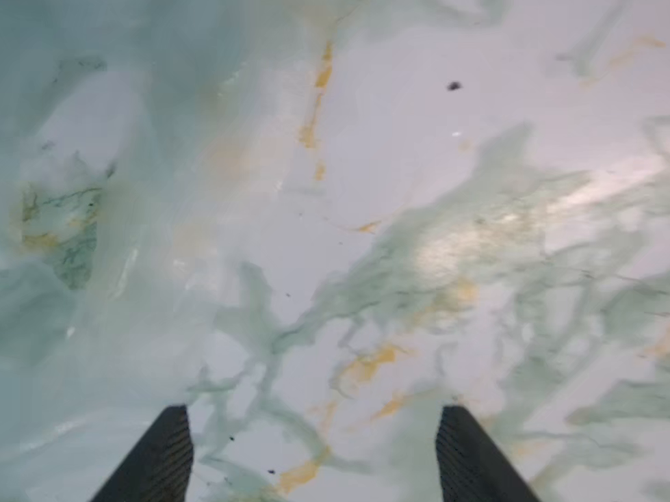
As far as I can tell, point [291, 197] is 14.4 centimeters from the camera.
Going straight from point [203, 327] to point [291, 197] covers 6.0 centimeters.
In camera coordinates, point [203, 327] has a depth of 17.1 centimeters.
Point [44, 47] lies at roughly 11.7 centimeters from the camera.
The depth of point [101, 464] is 20.9 centimeters.
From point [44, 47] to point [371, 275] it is 12.0 centimeters.
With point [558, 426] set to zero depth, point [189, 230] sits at -5.0 centimeters.
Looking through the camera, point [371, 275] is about 16.1 centimeters away.
